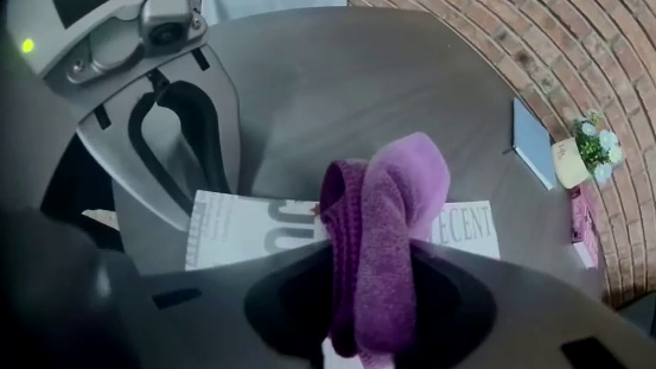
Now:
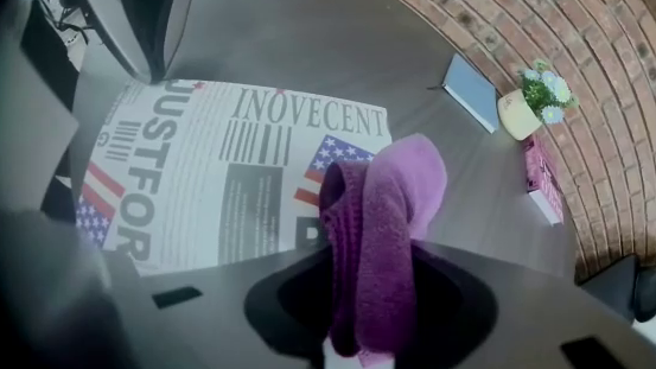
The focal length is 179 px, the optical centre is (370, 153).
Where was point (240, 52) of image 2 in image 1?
[332, 129]
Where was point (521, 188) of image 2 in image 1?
[566, 238]
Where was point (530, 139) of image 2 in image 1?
[578, 187]
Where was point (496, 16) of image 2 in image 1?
[554, 58]
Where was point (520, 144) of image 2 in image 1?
[568, 192]
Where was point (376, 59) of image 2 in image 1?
[460, 126]
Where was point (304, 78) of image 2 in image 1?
hidden
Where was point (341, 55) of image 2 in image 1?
[431, 125]
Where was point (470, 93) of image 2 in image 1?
[533, 148]
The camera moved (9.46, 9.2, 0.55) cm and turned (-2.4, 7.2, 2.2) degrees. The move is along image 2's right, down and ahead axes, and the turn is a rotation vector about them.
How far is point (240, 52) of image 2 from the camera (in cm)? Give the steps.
Match in image 1: (332, 129)
Lens distortion: too large to triangulate
Estimated depth ≈ 17.3 cm
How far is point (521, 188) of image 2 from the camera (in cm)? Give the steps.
Match in image 1: (566, 238)
Lens distortion: too large to triangulate
Estimated depth ≈ 30.2 cm
